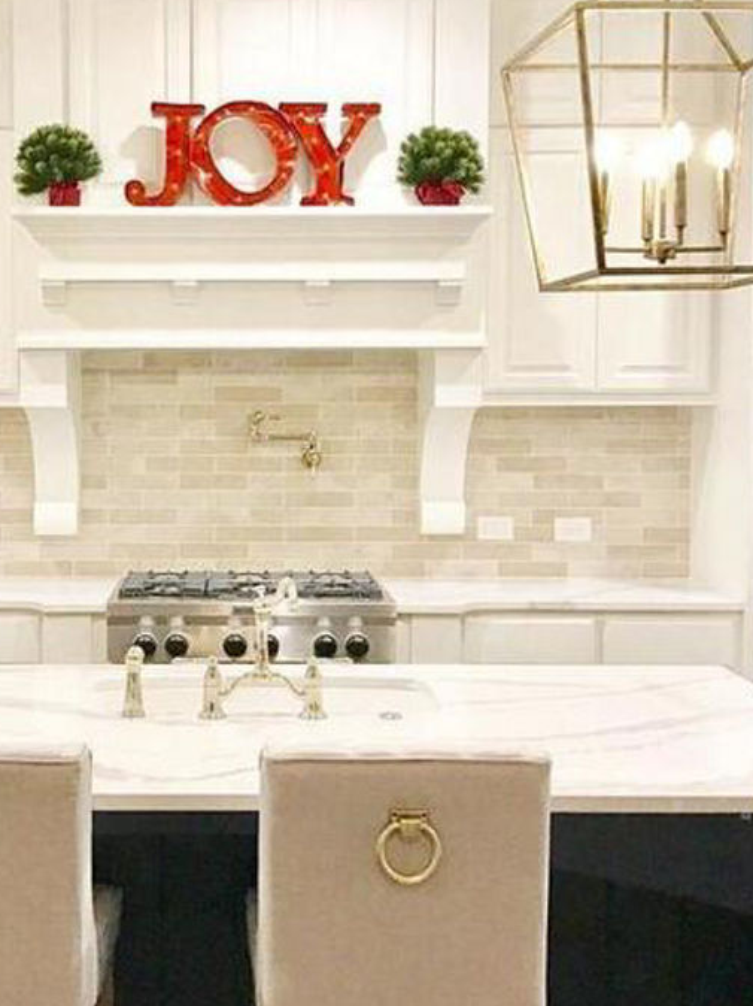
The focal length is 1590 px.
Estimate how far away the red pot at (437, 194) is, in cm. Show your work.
Edge pixels: (414, 195), (465, 193)
Actual span ≈ 15.6 cm
Apparent span = √((465 - 414)² + (195 - 193)²) = 51 px
Depth = focal length × actual span / apparent span = 1590 × 15.6 / 51 = 486.4 cm
